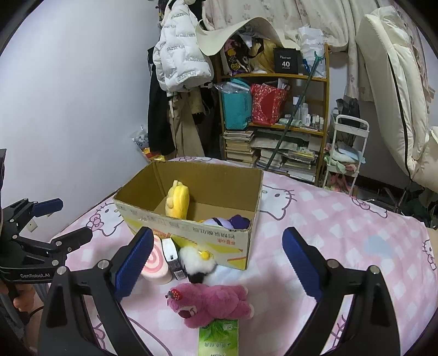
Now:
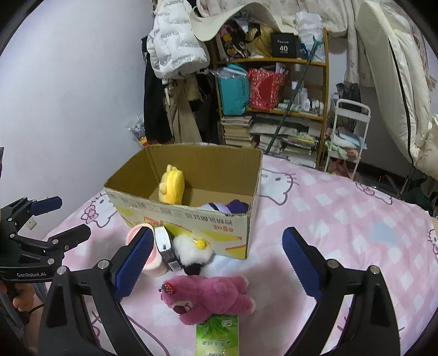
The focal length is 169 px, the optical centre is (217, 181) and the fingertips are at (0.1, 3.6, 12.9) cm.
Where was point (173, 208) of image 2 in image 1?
[182, 222]
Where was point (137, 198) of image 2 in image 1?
[147, 211]
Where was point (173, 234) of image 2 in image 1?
[179, 245]
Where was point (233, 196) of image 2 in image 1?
[235, 211]
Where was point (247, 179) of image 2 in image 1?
[248, 196]
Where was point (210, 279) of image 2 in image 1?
[212, 287]
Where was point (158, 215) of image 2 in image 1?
[166, 228]
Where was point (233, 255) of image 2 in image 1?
[234, 266]
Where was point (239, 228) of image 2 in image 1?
[240, 242]
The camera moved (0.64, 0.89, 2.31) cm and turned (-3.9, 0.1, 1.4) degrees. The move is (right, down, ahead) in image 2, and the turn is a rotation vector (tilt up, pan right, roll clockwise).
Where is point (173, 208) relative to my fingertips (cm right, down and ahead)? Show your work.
In image 1: (182, 222)
Lens distortion: small
With the camera's turn undone = (182, 222) rotated by (3.9, -0.1, -1.4) degrees = (183, 211)
Shift in x = 183 − 173 = 10 px
Pixels from centre = 183 − 217 = -34 px
Depth = (focal length × move right − pixels from centre × move ahead) / shift = (169 × 0.64 − (-34) × 2.31) / 10 = (108.16 − (-78.54)) / 10 = 186.7 / 10 = 18.7 cm
Right of the camera ≈ -5.0 cm
Down from the camera ≈ 3.0 cm
From the fingertips = (right, down, depth) − fingertips = (-5.0, 3.0, 18.7) − (0.1, 3.6, 12.9) = (-5.1, -0.6, 5.8) cm
Between the fingers? no
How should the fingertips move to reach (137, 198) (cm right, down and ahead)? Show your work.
In image 1: (147, 211)
Lens distortion: too large to triangulate
Depth ≈ 20.9 cm
Right of the camera ≈ -10.9 cm
Down from the camera ≈ 2.2 cm
From the fingertips = (right, down, depth) − fingertips = (-10.9, 2.2, 20.9) − (0.1, 3.6, 12.9) = (-11.0, -1.4, 8.0) cm
Between the fingers? no
